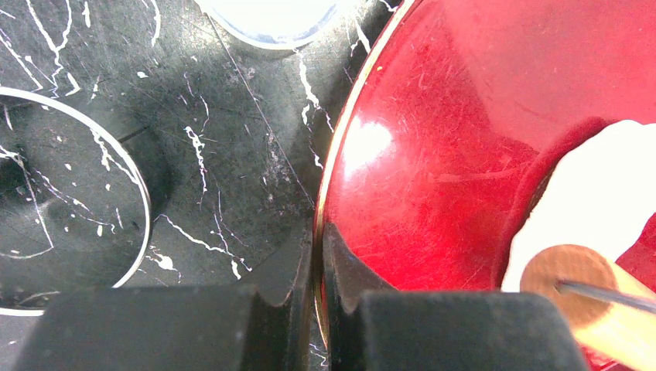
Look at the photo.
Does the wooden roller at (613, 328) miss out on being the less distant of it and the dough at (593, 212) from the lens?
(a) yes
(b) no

(b) no

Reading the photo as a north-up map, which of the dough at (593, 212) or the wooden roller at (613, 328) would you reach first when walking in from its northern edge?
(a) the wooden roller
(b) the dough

(b) the dough

